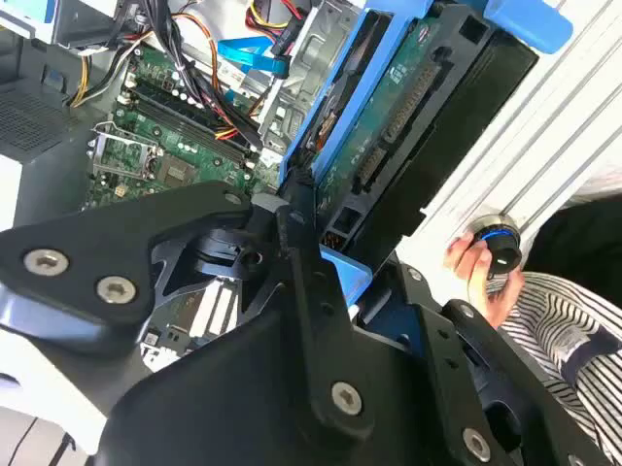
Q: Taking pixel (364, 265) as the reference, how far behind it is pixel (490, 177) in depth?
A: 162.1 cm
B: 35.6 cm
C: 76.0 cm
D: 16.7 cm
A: B: 35.6 cm
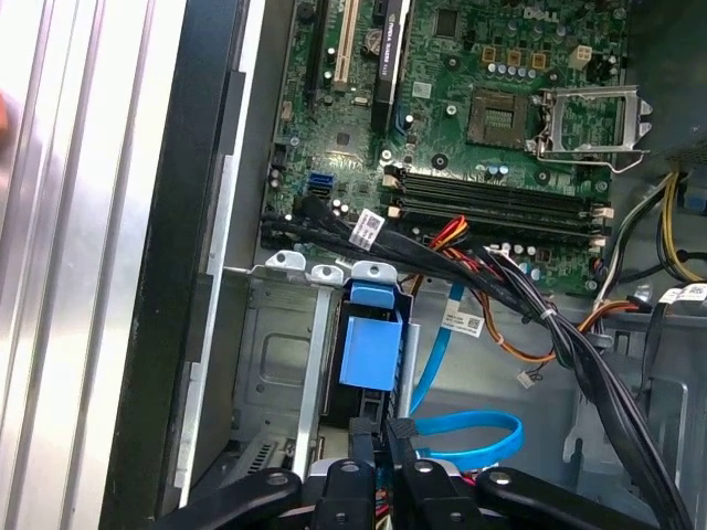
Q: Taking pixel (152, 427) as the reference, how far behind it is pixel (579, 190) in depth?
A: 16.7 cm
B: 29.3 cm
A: A: 16.7 cm
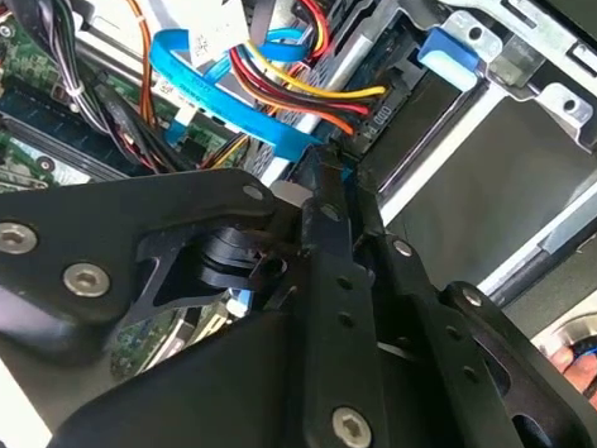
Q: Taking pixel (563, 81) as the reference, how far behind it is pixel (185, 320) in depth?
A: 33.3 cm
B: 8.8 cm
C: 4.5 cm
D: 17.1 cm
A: D: 17.1 cm
